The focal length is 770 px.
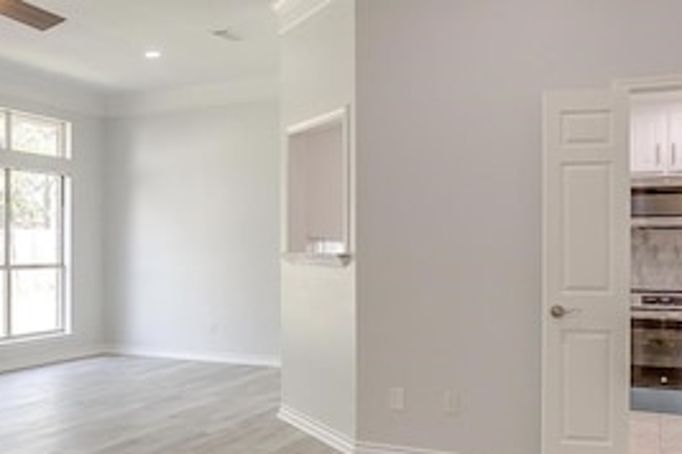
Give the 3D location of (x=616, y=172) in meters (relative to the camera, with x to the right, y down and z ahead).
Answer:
(1.42, -0.29, 4.65)

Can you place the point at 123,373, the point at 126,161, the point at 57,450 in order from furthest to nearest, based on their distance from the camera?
the point at 126,161 → the point at 123,373 → the point at 57,450

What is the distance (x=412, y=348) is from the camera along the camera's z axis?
494 centimetres

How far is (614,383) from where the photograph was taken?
181 inches

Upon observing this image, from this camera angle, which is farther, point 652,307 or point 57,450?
point 652,307

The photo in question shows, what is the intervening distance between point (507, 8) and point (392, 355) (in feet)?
7.06

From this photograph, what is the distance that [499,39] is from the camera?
4.86m

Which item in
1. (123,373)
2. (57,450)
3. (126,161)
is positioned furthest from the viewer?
(126,161)

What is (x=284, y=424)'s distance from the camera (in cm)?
587

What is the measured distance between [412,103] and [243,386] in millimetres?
3593

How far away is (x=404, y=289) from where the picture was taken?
4976mm

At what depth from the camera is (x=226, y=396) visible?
22.5 feet

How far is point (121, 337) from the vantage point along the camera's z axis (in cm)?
943

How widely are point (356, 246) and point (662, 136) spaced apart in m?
3.40

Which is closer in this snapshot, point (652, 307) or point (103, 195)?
point (652, 307)

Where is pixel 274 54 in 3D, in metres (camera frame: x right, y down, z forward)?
(-0.70, -1.69, 7.71)

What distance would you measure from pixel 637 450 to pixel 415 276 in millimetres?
2021

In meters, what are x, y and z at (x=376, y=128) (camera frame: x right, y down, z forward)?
(0.18, -0.61, 5.05)

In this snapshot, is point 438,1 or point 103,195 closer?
point 438,1

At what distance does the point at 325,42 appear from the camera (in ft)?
18.1

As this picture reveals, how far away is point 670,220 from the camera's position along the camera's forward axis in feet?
23.0

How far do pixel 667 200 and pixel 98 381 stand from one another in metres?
5.28

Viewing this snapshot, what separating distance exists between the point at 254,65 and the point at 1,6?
486 cm
